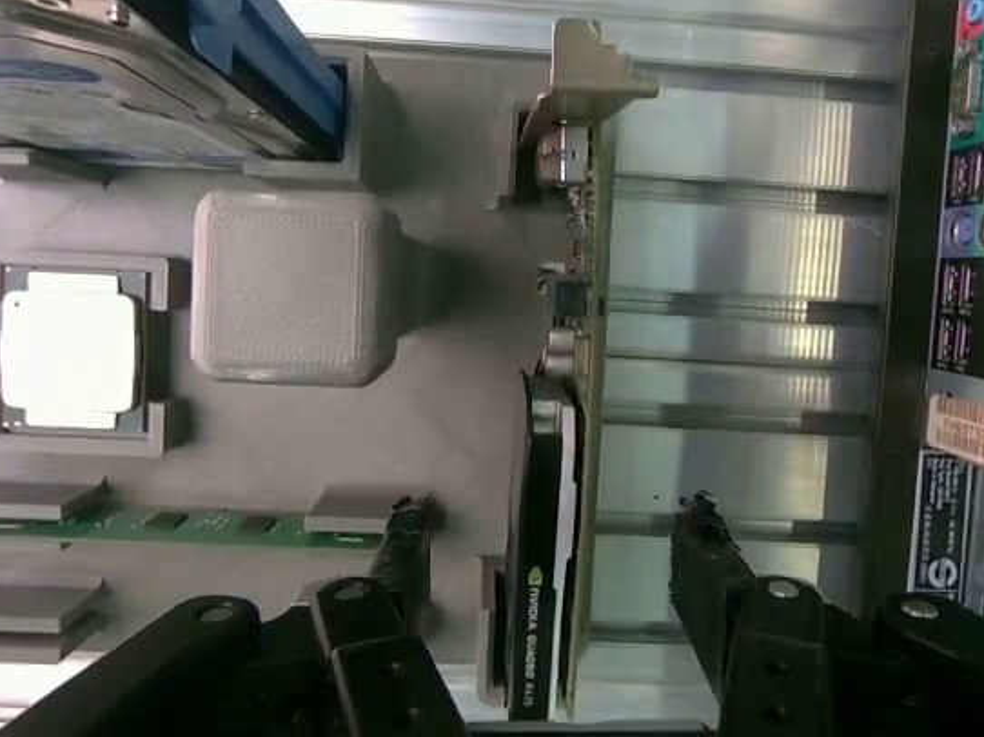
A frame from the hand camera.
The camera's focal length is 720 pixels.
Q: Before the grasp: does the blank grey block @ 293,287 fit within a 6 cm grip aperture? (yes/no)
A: Yes.
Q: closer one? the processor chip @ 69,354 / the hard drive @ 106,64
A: The hard drive.
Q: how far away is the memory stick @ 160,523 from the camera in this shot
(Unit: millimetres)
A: 228 mm.
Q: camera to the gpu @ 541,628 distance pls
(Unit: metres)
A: 0.17 m.
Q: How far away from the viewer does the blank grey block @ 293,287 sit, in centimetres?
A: 10 cm.
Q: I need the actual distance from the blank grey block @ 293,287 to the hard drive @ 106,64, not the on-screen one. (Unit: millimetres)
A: 58 mm.
